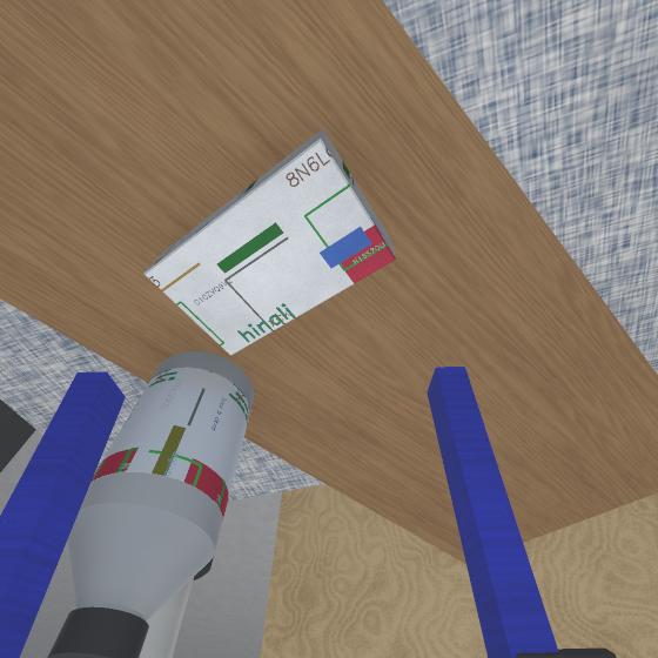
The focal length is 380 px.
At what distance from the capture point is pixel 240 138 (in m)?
0.16

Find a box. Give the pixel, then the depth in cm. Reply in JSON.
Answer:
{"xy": [275, 249], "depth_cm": 16.3}

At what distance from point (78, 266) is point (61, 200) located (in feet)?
0.11

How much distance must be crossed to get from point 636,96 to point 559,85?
3.2 centimetres

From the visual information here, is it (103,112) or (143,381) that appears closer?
(103,112)

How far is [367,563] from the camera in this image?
539mm

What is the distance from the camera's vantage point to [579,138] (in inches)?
6.29

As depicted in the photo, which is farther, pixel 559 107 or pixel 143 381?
pixel 143 381

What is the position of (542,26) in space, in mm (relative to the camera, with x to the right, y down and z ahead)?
(79, -112, 139)

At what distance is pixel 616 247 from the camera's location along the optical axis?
0.19 m

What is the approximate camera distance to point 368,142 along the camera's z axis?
6.38 inches

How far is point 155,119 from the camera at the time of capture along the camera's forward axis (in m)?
0.16

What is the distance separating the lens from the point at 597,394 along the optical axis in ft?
0.80

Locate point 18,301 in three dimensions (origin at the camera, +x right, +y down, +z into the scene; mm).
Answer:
(-176, -16, 213)

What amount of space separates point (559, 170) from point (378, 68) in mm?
92

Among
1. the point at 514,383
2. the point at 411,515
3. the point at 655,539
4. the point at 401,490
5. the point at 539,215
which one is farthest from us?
the point at 655,539

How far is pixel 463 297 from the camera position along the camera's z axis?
20.5cm

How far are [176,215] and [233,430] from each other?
0.380 ft

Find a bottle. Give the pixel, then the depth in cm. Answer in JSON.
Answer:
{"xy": [155, 504], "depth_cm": 15.4}
